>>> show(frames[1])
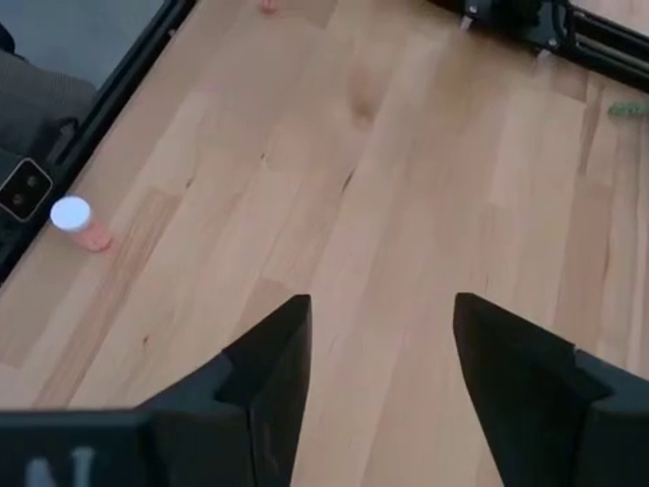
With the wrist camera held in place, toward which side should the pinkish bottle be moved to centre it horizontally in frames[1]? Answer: right
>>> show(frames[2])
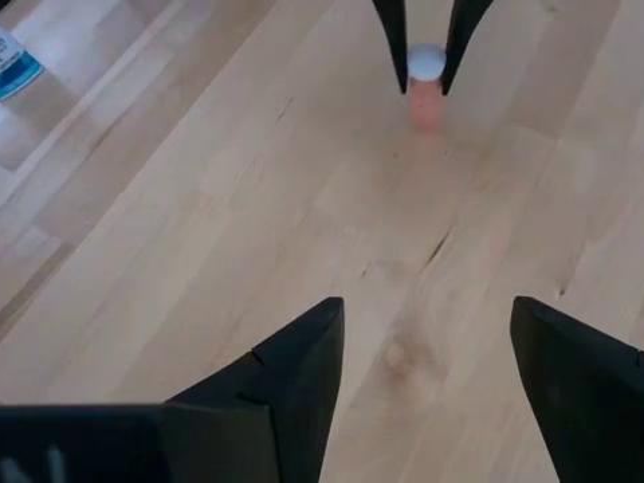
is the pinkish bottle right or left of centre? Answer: right
